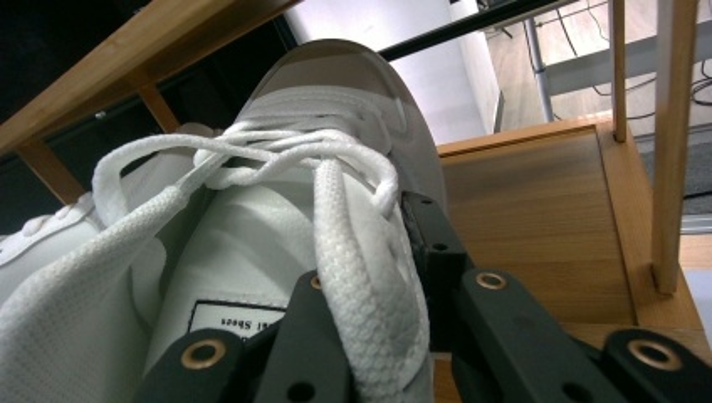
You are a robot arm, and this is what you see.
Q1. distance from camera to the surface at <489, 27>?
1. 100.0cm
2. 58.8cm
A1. 1.

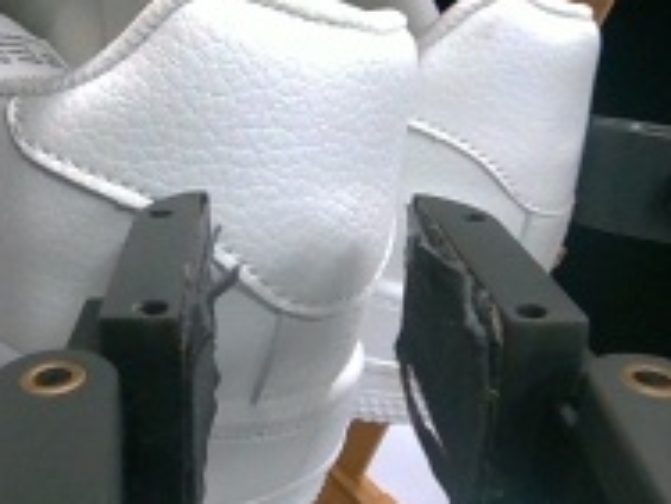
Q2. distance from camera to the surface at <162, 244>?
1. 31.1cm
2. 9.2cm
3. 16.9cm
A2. 2.

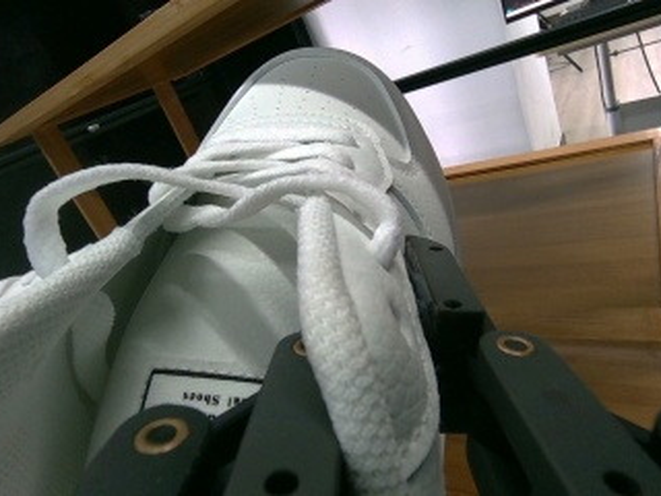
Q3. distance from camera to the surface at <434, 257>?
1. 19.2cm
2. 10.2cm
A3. 2.

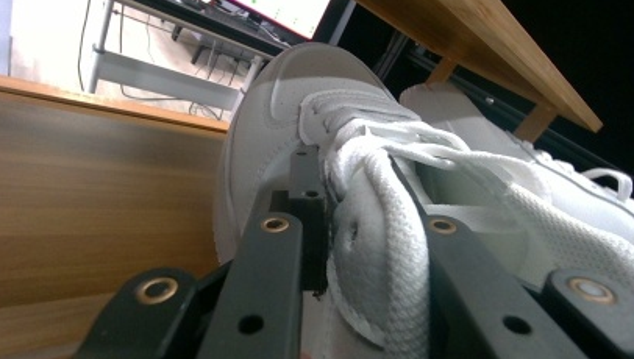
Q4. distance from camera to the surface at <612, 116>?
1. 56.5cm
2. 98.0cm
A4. 2.

